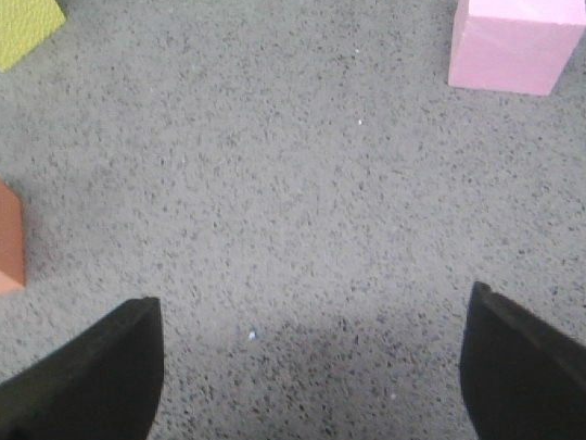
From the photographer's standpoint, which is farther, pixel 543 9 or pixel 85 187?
pixel 85 187

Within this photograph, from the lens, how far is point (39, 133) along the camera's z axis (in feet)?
1.14

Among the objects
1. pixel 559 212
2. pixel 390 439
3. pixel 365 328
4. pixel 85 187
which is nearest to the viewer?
pixel 390 439

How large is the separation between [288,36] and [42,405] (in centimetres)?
33.7

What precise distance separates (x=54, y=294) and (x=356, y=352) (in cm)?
16.5

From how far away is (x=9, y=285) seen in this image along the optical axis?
0.956ft

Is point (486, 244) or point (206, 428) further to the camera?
point (486, 244)

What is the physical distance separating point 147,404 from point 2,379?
21.4cm

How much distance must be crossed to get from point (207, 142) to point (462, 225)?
0.16 m

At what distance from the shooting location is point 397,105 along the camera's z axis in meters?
0.34

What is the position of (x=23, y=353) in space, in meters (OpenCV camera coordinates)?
(-0.138, 0.068, 0.282)

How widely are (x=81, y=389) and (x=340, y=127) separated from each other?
271 millimetres

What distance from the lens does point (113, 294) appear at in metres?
0.29

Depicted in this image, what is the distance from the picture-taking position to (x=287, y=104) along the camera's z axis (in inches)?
13.50

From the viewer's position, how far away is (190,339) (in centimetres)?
27.8

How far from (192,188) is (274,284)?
7.9cm

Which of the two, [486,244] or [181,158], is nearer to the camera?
[486,244]

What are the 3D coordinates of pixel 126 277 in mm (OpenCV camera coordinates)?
(-91, 31, 297)

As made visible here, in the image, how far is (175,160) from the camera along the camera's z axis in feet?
1.08

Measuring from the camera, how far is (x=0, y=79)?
14.62 inches

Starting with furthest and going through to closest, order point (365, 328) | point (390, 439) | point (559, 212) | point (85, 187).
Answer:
point (85, 187) → point (559, 212) → point (365, 328) → point (390, 439)

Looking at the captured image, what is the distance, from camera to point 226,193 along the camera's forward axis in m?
0.32

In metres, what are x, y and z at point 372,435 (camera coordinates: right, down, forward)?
(0.037, 0.100, 0.251)
